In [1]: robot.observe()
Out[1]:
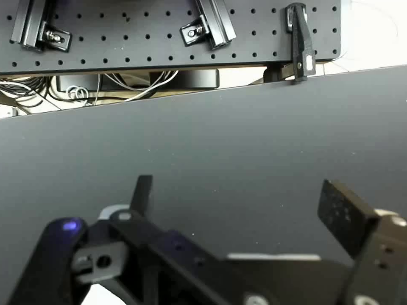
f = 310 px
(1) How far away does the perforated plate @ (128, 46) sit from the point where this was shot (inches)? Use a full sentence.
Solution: The distance from the camera to the perforated plate @ (128, 46) is 17.1in.
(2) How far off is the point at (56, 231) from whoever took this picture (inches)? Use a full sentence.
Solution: The estimated depth of the point at (56, 231) from the camera is 3.9in.
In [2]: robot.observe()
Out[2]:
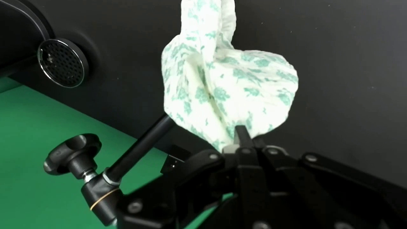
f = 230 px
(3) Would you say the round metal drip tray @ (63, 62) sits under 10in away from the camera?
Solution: Nope.
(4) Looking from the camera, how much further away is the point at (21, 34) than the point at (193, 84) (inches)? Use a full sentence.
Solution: Relative to the camera, the point at (21, 34) is deeper than the point at (193, 84) by 9.0in.
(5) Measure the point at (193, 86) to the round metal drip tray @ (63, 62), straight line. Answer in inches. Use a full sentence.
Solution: Between the point at (193, 86) and the round metal drip tray @ (63, 62), the distance is 14.4in.
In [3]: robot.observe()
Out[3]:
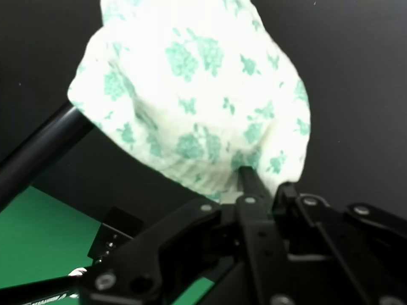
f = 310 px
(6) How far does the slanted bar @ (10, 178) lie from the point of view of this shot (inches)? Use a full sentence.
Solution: The distance between the camera and the slanted bar @ (10, 178) comes out to 6.8in.
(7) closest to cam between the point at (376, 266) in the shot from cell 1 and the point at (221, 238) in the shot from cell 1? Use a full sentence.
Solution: From the camera's viewpoint, the closer of the point at (376, 266) in the shot from cell 1 and the point at (221, 238) in the shot from cell 1 is the point at (376, 266) in the shot from cell 1.
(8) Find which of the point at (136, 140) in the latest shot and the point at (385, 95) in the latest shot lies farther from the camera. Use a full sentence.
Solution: Depth comparison of the point at (136, 140) in the latest shot and the point at (385, 95) in the latest shot: the farther is the point at (385, 95) in the latest shot.
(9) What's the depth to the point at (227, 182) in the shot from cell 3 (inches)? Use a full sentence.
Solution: Seen from the camera, the point at (227, 182) in the shot from cell 3 lies at a depth of 6.8in.
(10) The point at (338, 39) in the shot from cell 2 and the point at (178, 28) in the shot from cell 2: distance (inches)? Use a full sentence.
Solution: The 3D distance between the point at (338, 39) in the shot from cell 2 and the point at (178, 28) in the shot from cell 2 comes to 9.7in.
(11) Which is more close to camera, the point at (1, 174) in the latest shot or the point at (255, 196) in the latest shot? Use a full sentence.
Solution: Of the two, the point at (1, 174) in the latest shot and the point at (255, 196) in the latest shot, the one nearest the camera is the point at (255, 196) in the latest shot.
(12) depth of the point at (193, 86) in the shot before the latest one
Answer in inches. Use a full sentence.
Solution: The photo places the point at (193, 86) in the shot before the latest one at a depth of 6.4in.
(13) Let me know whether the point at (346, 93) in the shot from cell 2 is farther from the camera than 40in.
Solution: Nope.
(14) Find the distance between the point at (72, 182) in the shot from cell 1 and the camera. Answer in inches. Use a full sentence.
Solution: Relative to the camera, the point at (72, 182) in the shot from cell 1 sits at a depth of 17.1in.
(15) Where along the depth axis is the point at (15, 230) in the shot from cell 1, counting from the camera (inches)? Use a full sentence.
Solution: Looking through the camera, the point at (15, 230) in the shot from cell 1 is about 16.9in away.
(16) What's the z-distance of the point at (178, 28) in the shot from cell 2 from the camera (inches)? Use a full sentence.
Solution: Relative to the camera, the point at (178, 28) in the shot from cell 2 sits at a depth of 15.0in.
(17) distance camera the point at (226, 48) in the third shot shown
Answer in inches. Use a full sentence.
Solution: The point at (226, 48) in the third shot shown appears at a camera distance of 5.8in.
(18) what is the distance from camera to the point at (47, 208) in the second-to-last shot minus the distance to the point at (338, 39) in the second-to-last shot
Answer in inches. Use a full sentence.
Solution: Measured from the camera, the point at (47, 208) in the second-to-last shot sits behind the point at (338, 39) in the second-to-last shot by 3.6in.
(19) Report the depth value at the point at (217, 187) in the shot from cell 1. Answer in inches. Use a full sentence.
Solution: The distance between the camera and the point at (217, 187) in the shot from cell 1 comes out to 18.6in.
